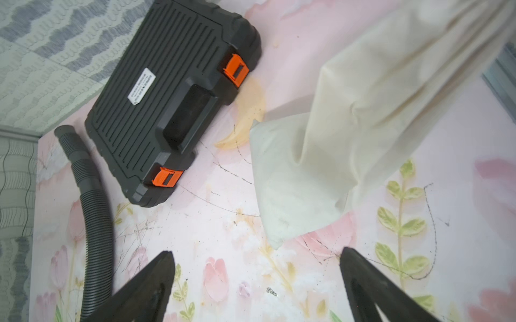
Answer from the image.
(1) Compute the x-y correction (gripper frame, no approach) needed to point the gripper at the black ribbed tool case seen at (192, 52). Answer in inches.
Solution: 4.6 in to the left, then 3.9 in up
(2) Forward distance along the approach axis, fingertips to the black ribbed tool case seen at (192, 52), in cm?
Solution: 30.3 cm
